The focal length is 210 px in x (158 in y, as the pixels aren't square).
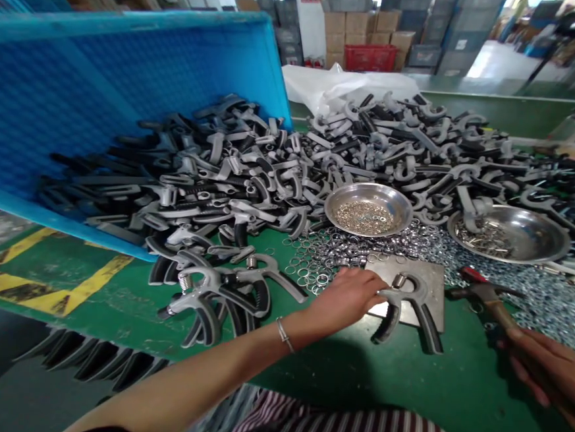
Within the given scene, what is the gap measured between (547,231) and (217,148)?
0.729 meters

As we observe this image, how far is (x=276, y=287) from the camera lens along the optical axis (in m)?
0.402

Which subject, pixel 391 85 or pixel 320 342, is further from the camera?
pixel 391 85

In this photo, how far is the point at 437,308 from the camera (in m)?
0.298

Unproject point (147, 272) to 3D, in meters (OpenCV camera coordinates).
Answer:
(-0.268, 0.151, 0.489)

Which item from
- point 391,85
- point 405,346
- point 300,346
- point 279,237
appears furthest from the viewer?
point 391,85

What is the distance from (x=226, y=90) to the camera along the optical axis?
66.3 cm

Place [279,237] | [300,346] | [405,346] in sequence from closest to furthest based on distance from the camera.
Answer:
[300,346] < [405,346] < [279,237]

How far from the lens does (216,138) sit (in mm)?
531

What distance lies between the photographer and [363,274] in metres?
0.314

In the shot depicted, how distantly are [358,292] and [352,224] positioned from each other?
204mm

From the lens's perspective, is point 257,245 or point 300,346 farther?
point 257,245

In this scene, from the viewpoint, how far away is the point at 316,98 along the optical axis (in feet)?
2.660

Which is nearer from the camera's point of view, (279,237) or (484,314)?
(484,314)

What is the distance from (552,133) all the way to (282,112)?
882 millimetres

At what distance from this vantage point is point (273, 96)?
0.596 m

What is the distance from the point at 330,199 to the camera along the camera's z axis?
1.455 feet

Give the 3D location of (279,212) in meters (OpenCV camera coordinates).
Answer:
(-0.014, -0.011, 0.528)

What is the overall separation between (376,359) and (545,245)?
39.3 cm

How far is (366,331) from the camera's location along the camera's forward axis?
319 millimetres

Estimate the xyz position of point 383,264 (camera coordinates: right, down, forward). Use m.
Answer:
(0.189, 0.129, 0.371)

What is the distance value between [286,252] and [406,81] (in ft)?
3.332

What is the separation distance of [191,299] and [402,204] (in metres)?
0.450
